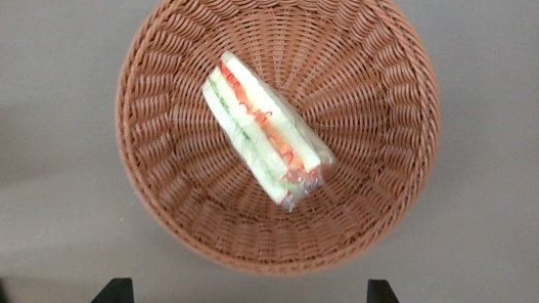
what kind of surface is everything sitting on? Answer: a plain grey surface
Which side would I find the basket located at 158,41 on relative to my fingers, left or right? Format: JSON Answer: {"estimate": "left"}
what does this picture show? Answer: a plastic-wrapped sandwich lies in a round woven brown basket on a plain grey surface, with dark gripper tips at the bottom edge.
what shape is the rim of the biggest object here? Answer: its rim is round.
